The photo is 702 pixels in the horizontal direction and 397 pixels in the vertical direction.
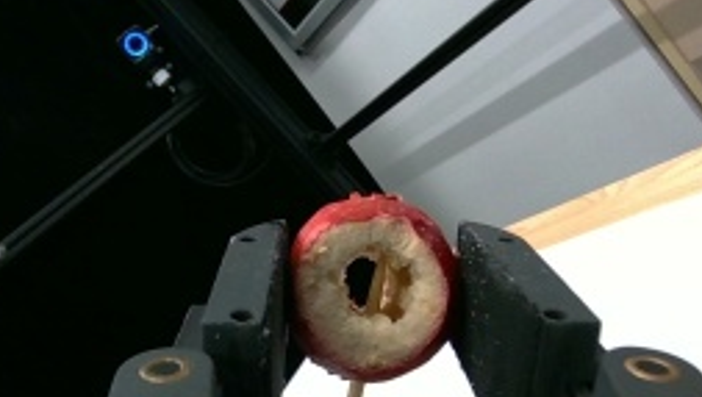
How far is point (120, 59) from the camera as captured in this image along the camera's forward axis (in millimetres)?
1525

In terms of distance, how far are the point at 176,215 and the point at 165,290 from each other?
192 mm

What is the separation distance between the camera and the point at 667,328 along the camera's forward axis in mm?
291

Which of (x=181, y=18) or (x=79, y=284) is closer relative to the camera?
(x=79, y=284)

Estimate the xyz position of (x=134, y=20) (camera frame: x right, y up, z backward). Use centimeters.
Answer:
(-56.2, 45.8, -156.9)

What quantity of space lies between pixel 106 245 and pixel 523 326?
1405mm

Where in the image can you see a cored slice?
(373,287)

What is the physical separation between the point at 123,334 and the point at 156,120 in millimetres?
538

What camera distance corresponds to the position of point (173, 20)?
1.503m

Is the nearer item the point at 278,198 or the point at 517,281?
the point at 517,281

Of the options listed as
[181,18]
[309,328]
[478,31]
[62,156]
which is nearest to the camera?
[309,328]

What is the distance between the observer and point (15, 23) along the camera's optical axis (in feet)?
4.541

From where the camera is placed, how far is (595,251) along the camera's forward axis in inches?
15.71

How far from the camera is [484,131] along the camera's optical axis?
1693 millimetres

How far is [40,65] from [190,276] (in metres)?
0.602

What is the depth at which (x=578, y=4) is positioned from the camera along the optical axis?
1.418 meters

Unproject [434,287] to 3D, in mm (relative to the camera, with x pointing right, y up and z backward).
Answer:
(14, -15, -100)

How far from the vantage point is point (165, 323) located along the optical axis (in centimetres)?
139.0
